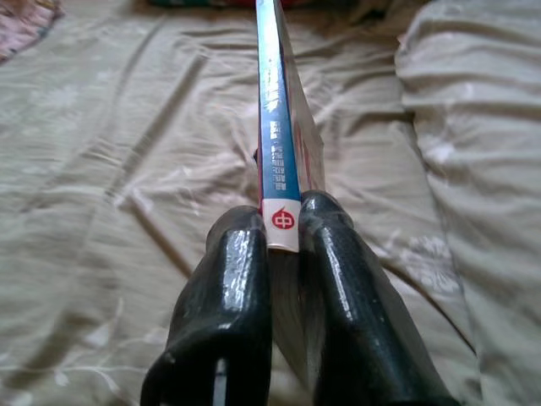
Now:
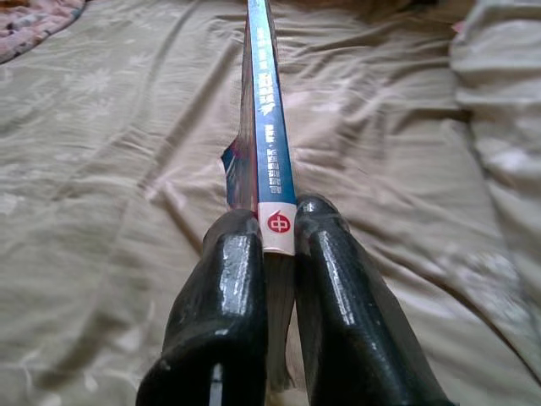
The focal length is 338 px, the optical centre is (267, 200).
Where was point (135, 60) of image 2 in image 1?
[103, 76]
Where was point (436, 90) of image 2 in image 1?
[385, 95]
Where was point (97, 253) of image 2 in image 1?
[66, 258]
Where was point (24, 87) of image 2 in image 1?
out of view
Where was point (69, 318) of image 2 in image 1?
[39, 320]
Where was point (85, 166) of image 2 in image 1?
[54, 177]
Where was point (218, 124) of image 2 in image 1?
[184, 133]
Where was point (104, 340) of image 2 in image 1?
[74, 337]
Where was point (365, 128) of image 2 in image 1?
[321, 132]
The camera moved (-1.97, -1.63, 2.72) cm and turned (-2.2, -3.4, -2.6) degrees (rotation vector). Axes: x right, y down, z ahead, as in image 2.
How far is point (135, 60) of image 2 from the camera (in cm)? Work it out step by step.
Same point in image 1: (103, 76)
Lens distortion: small
With the camera's turn undone = (103, 76) rotated by (2.2, 3.4, 2.6) degrees = (131, 58)
Parallax in x = 131 − 135 = -4 px, too small to triangulate
Depth by eye ≈ 68.0 cm
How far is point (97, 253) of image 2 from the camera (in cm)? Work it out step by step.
Same point in image 1: (66, 258)
Lens distortion: small
With the camera's turn undone = (66, 258) rotated by (2.2, 3.4, 2.6) degrees = (91, 235)
Parallax in y = 235 − 253 = -18 px
Pixels from centre = 235 − 200 = 35 px
Depth = (focal length × move down − pixels from centre × move ahead) / parallax = (338 × (-1.63) − 35 × 2.72) / (-18) = (-550.94 − 95.2) / (-18) = -646.14 / (-18) = 35.9 cm
